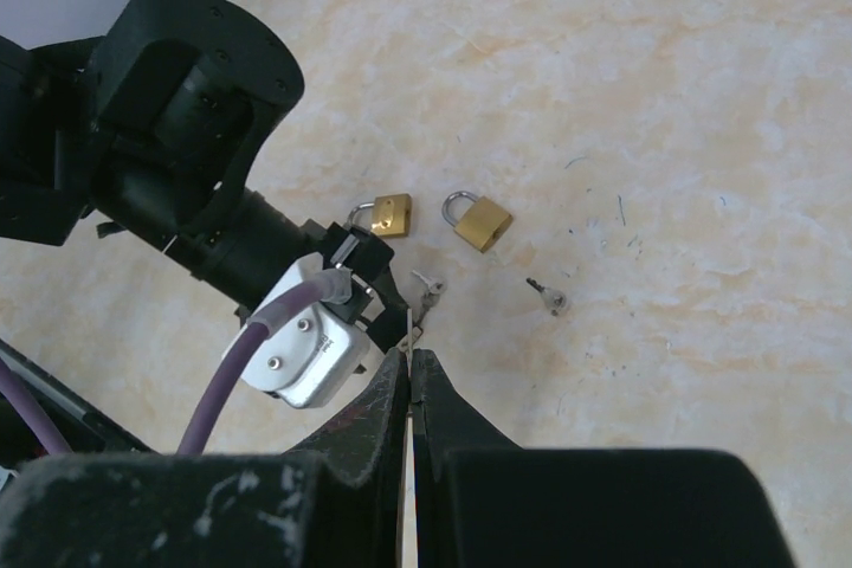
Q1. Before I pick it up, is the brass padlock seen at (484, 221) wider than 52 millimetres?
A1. No

